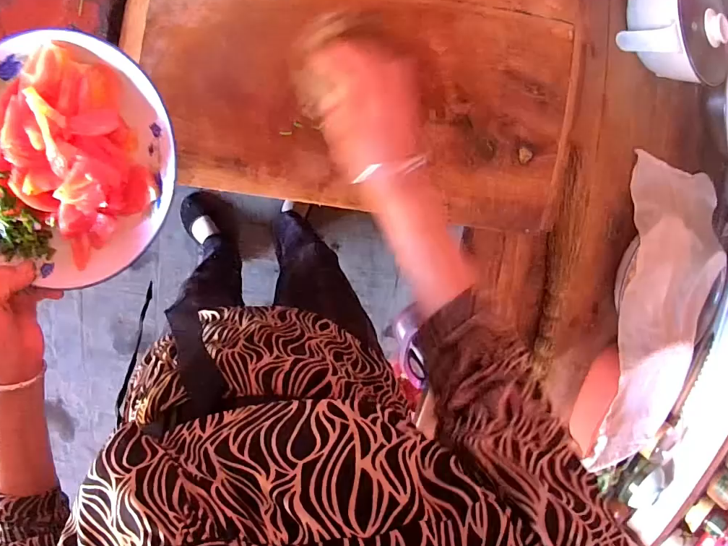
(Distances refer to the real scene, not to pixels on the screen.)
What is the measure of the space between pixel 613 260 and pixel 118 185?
2.355 ft

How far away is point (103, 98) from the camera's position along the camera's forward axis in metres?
0.237

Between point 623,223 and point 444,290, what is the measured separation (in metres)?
0.453

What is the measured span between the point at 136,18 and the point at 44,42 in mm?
146

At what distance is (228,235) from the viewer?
107.4 cm

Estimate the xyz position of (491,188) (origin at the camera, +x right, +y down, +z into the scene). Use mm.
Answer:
(146, -90, 481)

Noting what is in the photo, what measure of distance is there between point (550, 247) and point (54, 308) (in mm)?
1354

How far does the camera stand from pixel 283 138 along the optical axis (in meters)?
0.402

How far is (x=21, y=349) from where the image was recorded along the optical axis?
0.239m

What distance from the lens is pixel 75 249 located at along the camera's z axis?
273 mm

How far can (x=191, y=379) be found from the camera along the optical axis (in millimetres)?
333

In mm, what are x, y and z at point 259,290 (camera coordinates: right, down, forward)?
(-287, 49, 1219)

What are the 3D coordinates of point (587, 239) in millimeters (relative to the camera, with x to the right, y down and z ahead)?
(354, -42, 637)

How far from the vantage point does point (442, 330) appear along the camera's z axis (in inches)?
14.53

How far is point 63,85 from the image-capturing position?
21.7cm

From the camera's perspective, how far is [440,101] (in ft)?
1.412

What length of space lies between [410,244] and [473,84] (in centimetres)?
19.5
